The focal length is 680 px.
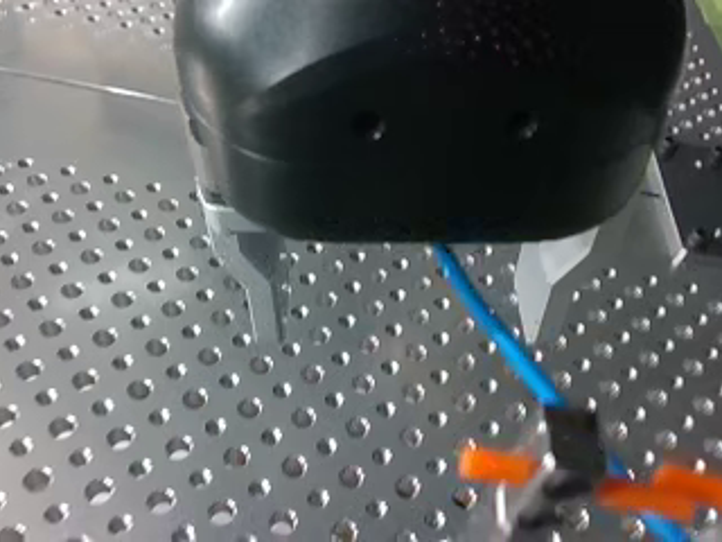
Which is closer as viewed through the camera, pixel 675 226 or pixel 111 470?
pixel 111 470

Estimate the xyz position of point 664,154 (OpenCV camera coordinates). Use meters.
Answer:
(0.172, -0.066, 0.394)

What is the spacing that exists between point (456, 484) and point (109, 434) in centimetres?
12.2

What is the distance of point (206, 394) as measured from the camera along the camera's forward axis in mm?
251

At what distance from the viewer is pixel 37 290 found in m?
0.272

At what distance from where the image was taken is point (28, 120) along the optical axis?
343 millimetres

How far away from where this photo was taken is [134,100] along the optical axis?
0.368 meters

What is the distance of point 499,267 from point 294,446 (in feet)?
0.441

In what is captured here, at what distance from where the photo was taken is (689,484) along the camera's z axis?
6.7cm

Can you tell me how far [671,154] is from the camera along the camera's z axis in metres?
0.397

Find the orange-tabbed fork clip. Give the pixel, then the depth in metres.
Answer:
[592, 479], 0.061 metres

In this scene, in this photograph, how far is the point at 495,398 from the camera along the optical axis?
10.56 inches

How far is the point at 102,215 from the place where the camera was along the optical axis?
1.002ft

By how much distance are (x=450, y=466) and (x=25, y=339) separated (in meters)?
0.164

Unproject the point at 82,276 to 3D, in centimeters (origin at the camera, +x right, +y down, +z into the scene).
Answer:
(-11.4, 0.2, 28.0)

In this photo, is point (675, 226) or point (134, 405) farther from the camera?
point (675, 226)

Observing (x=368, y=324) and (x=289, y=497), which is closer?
(x=289, y=497)

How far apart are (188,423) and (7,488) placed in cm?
5.9
